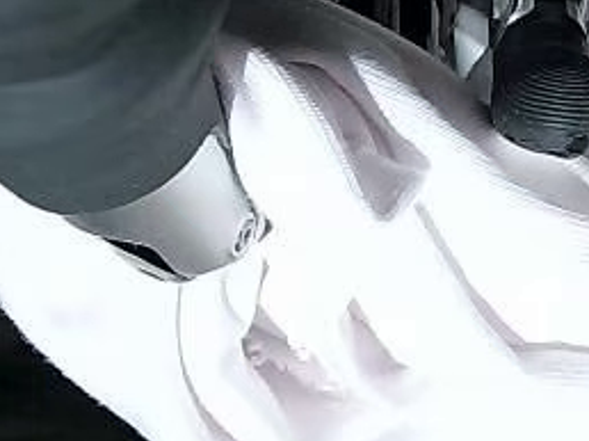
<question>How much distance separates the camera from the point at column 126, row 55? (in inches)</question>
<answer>2.7</answer>
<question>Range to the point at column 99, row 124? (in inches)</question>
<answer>2.9</answer>
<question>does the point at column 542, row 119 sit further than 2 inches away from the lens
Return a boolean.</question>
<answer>true</answer>
